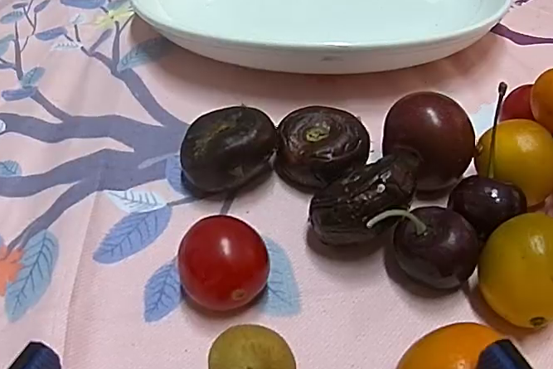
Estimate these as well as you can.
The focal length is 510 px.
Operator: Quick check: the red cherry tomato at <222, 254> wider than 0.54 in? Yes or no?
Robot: Yes
